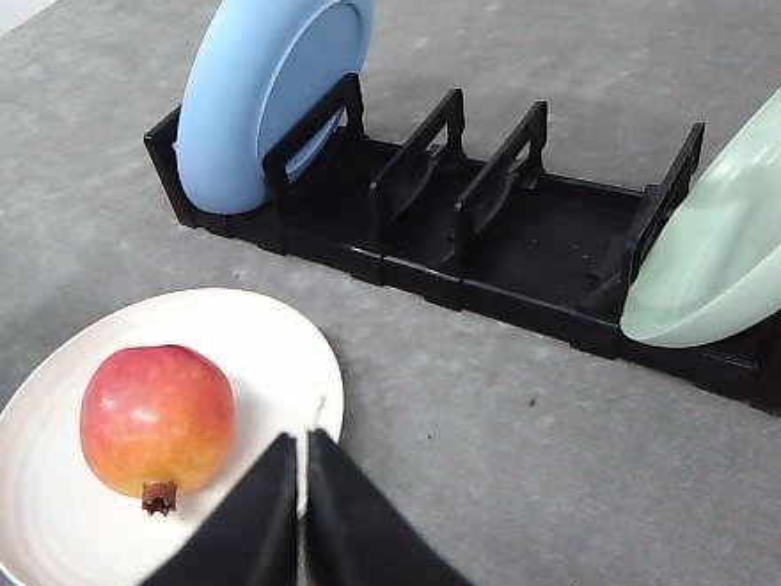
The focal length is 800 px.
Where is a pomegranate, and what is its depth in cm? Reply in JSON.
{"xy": [157, 419], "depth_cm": 37.7}
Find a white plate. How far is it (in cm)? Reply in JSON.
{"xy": [54, 499], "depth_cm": 42.6}
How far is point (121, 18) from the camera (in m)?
0.892
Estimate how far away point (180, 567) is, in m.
0.083
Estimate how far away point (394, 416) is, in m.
0.428
